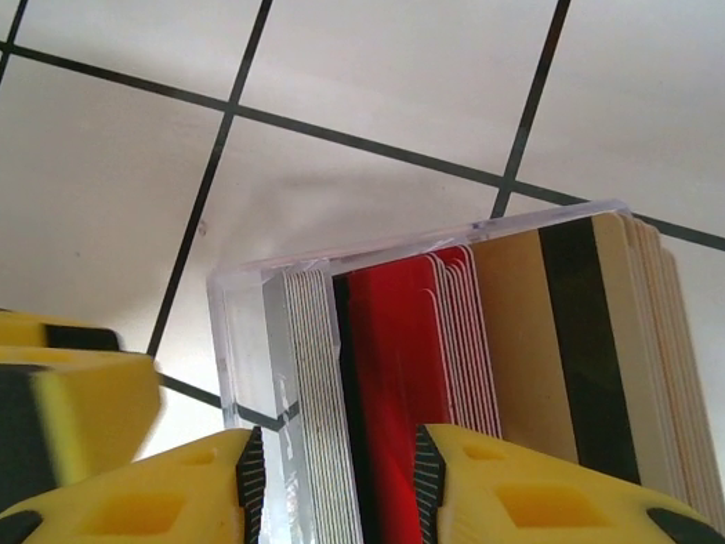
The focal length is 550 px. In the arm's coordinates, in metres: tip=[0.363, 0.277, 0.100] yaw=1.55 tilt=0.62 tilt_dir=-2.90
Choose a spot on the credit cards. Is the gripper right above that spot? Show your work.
Credit cards: pixel (390, 374)
Going straight down, the gripper lands at: (366, 418)
Gap right in the image ≈ 0.006 m
Gap up in the image ≈ 0.011 m
Image right, in the arm's axes = (cos(yaw), sin(yaw)) = (cos(1.55), sin(1.55)) = (0.021, 1.000)
Image up, in the arm's axes = (-sin(yaw), cos(yaw)) = (-1.000, 0.021)
Move = gap right × image right + gap up × image up = 0.006 × (0.021, 1.000) + 0.011 × (-1.000, 0.021) = (-0.011, 0.006) m
Target = tip + move = (0.363, 0.277) + (-0.011, 0.006) = (0.352, 0.283) m
Length of the move = √((-0.011)² + 0.006²) = 0.013 m
Lined up (within 0.02 m)? 0.013 < 0.02, so yes
